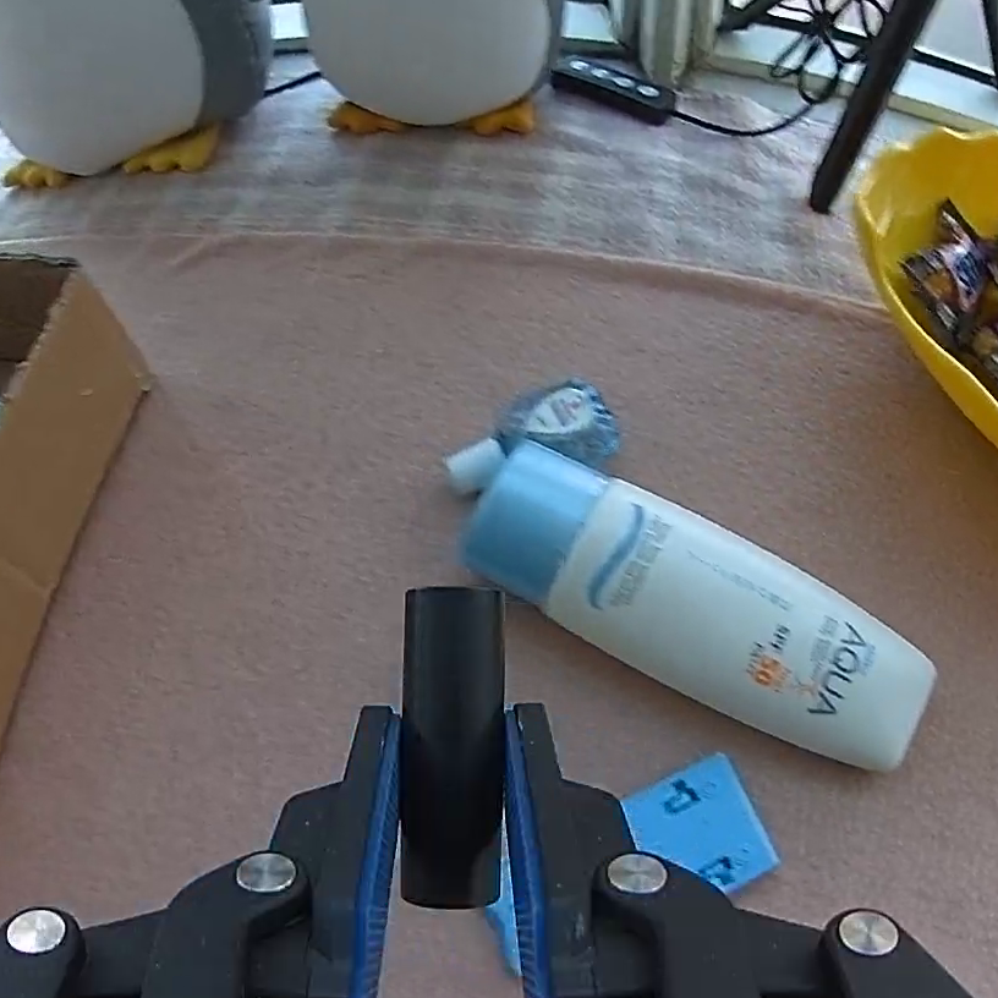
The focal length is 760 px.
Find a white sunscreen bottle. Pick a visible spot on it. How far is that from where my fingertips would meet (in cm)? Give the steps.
Where the fingertips would meet: pixel (457, 744), depth ≈ 12.9 cm
White sunscreen bottle: pixel (705, 615), depth ≈ 19.1 cm
Forward = object depth − fingertip depth = 19.1 − 12.9 = 6.2 cm
Right of the fingertips ≈ 6.6 cm
Down from the fingertips ≈ -1.5 cm
Distance = √(forward² + right² + down²) = √(6.2² + 6.6² + (-1.5)²) = 9.2 cm
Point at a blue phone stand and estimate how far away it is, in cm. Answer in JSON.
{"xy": [692, 817], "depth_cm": 18.7}
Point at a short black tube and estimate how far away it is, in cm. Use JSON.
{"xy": [454, 664], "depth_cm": 11.5}
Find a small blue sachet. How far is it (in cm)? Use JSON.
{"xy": [558, 420], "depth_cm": 23.3}
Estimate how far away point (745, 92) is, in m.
0.334
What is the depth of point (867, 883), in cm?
17.6
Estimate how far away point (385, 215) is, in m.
0.311
